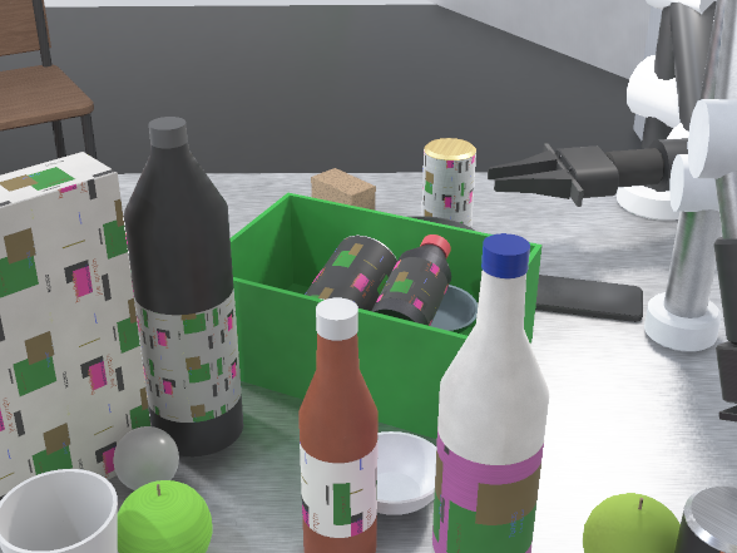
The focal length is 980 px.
I'd like the distance from the camera to the phone near column 589, row 299. (Unit: centimeters) -> 113.9 cm
Please determine how far apart the bottle near column 418, row 282 and the phone near column 589, row 299 are. (Unit: centimeters) -> 29.7 cm
I need the depth offset of the bottle near column 418, row 282 relative to point column 692, row 541, please. (Unit: centimeters) -> 26.1 cm
